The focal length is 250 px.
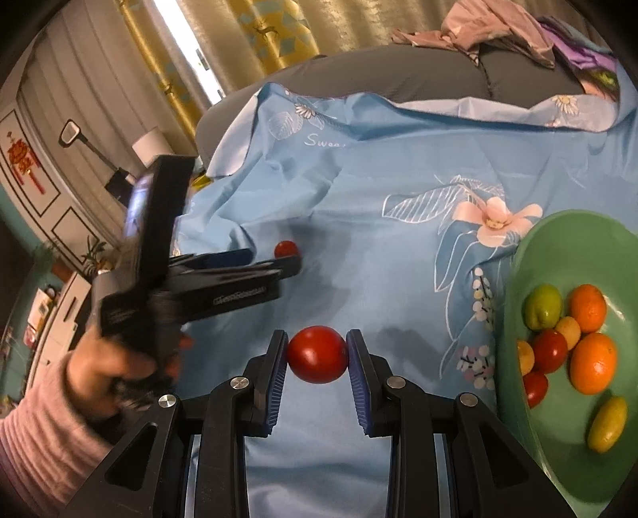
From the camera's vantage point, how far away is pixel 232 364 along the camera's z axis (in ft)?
0.725

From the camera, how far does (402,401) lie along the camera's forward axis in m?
0.067

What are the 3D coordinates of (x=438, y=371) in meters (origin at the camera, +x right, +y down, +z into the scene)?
(0.088, 0.072, 0.154)

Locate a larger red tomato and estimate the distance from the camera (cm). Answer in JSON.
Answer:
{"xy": [318, 354], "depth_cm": 10.3}

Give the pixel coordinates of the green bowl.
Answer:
(558,239)

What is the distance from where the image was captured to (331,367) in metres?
0.104

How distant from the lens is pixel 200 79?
701mm

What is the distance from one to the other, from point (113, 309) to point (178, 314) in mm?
40

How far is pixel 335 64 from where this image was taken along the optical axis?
15.32 inches

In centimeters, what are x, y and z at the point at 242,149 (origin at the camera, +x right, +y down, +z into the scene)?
(-18.9, -31.1, 53.9)

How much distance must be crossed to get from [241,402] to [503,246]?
204 mm

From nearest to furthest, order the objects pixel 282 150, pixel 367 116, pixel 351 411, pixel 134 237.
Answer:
1. pixel 134 237
2. pixel 351 411
3. pixel 367 116
4. pixel 282 150

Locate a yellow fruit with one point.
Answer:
(605, 424)

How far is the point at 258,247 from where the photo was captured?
1.051 ft

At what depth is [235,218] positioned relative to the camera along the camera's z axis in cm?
38.5

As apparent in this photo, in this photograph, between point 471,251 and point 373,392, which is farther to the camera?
point 471,251

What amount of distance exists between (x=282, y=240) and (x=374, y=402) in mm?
256

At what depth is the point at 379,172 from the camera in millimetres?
335

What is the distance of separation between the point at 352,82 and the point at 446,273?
1.419ft

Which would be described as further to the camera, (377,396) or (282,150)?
(282,150)
